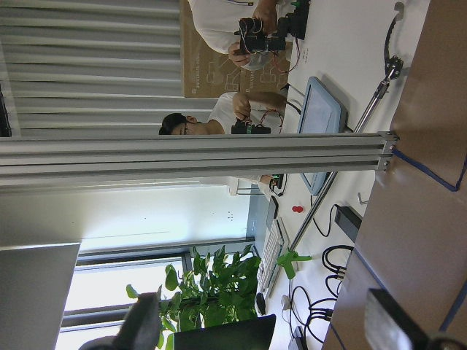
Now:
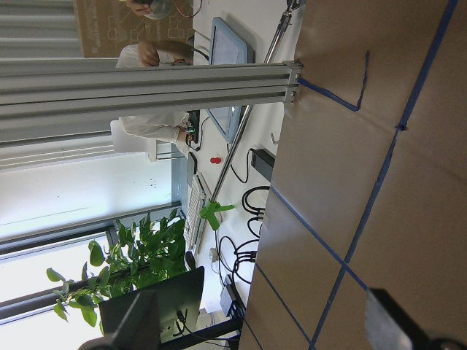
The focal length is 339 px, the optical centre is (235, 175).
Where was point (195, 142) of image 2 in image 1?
[279, 188]
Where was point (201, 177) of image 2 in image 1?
[281, 222]
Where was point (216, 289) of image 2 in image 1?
[284, 339]
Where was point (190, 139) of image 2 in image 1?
[273, 184]
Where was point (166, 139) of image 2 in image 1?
[249, 180]
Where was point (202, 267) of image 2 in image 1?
[274, 316]
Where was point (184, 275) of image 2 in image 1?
[256, 322]
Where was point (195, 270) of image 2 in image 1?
[267, 317]
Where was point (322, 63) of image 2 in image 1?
[419, 138]
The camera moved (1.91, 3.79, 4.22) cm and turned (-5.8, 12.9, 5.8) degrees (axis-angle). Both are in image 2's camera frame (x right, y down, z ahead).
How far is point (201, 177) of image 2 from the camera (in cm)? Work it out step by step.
Match in image 1: (281, 222)
Lens distortion: small
With the camera's turn undone = (281, 222) rotated by (5.8, -12.9, -5.8) degrees = (207, 186)
Parallax in y = 186 − 177 = 9 px, too small to triangulate
Depth ≈ 131.4 cm
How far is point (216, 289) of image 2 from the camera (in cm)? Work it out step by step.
Match in image 1: (284, 339)
Lens distortion: small
With the camera's turn undone = (284, 339) rotated by (5.8, -12.9, -5.8) degrees = (221, 295)
Parallax in y = 295 − 289 = 6 px, too small to triangulate
Depth ≈ 139.3 cm
